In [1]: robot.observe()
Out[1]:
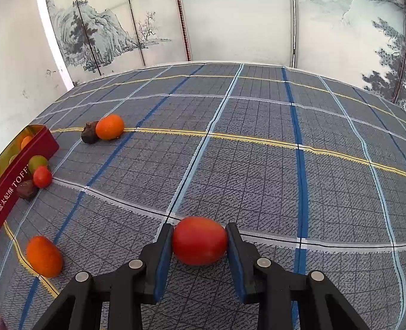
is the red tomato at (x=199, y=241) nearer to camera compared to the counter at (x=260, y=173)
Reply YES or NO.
YES
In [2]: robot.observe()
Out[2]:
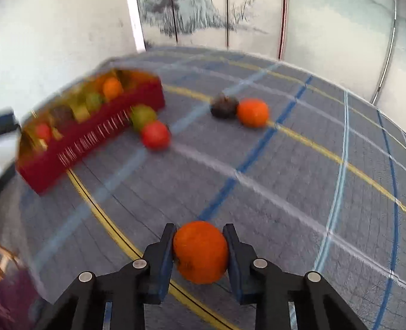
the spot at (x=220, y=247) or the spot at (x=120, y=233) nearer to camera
The spot at (x=220, y=247)
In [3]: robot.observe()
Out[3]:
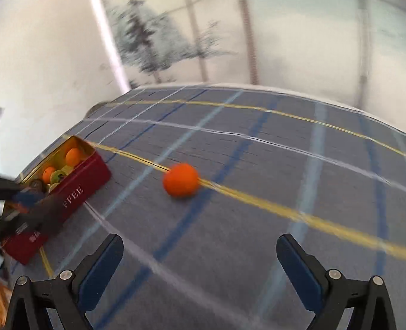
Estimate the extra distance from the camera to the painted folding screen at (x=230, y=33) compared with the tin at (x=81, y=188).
0.514 meters
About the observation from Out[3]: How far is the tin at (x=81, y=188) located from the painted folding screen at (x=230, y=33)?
0.918 meters
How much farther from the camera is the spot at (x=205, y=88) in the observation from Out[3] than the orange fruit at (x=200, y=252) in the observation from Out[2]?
0.433 meters
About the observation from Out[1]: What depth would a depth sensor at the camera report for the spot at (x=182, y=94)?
0.308 meters
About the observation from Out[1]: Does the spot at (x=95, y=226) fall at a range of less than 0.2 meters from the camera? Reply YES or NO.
YES
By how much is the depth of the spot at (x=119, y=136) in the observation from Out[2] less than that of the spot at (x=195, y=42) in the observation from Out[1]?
0.512 meters
